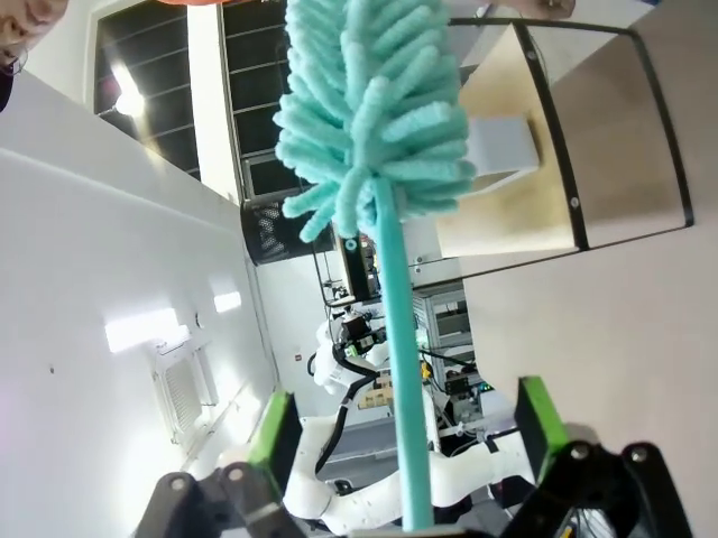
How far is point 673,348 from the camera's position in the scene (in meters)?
0.35

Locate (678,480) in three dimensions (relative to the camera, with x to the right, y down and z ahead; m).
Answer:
(0.385, 0.246, 0.334)

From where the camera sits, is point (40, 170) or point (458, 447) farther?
point (458, 447)

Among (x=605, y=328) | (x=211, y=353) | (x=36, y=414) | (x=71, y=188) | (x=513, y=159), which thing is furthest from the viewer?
(x=211, y=353)

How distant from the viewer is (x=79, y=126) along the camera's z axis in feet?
6.40

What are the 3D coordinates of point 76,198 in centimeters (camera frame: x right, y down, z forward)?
(-168.0, -46.5, 195.4)

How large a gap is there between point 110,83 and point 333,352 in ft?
19.19

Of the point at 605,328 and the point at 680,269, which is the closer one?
the point at 680,269

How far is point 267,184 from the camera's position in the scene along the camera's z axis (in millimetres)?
5918

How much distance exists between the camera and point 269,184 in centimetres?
592.2

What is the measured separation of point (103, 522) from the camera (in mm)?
1511

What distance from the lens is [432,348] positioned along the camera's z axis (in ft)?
7.61

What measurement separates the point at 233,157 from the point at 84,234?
3.68 metres

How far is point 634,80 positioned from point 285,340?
5826 mm

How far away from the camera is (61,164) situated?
1.76 meters

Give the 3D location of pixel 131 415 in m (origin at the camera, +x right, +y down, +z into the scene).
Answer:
(-1.420, 0.858, 2.136)

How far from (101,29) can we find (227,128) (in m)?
2.97

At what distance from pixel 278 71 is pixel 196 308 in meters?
3.92

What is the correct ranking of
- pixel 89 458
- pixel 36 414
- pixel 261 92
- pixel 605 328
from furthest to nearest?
pixel 261 92, pixel 89 458, pixel 36 414, pixel 605 328

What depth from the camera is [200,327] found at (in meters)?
3.58

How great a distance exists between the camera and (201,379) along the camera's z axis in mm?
3319

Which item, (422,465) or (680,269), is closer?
(422,465)

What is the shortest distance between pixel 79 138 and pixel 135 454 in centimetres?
196.8
